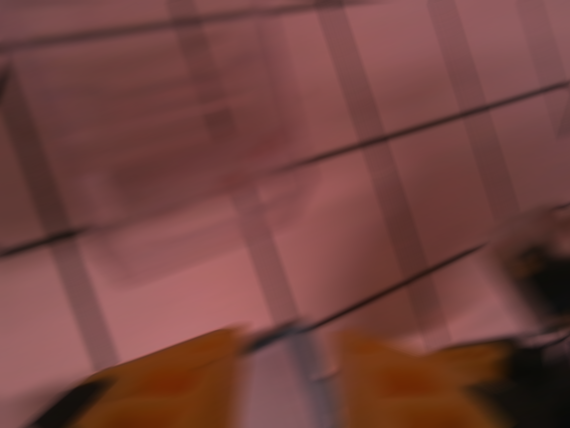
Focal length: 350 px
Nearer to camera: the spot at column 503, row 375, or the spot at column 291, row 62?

the spot at column 503, row 375

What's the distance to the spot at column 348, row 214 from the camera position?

approximately 23.5 centimetres

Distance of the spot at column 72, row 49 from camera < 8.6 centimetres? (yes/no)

no

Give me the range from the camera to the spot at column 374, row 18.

approximately 25.2 centimetres

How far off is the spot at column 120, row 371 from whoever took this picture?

approximately 6.7 centimetres

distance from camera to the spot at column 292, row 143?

approximately 22.5 centimetres

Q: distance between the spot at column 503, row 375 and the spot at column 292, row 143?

approximately 16.6 centimetres

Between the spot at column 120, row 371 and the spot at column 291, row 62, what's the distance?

approximately 21.1 centimetres

